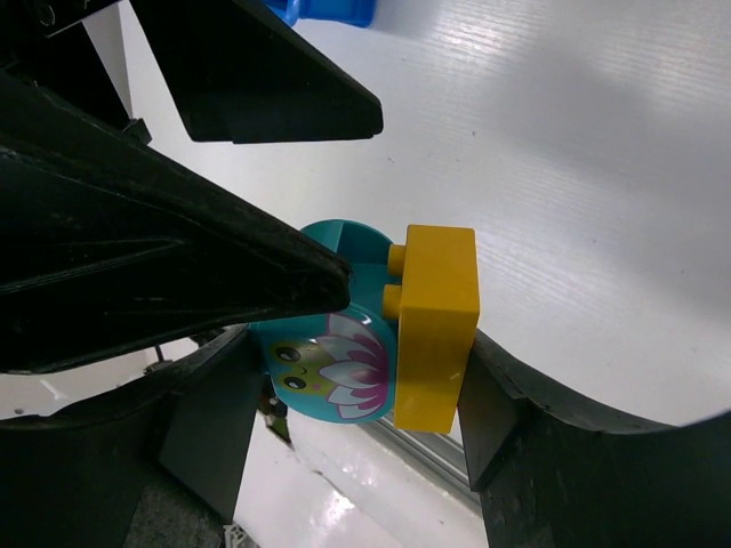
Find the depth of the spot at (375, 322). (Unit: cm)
11.5 cm.

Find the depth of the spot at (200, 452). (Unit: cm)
9.3 cm.

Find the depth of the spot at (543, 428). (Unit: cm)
6.8 cm.

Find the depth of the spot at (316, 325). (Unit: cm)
11.7 cm.

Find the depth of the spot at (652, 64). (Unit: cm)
24.0 cm.

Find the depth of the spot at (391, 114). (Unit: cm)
35.4 cm.

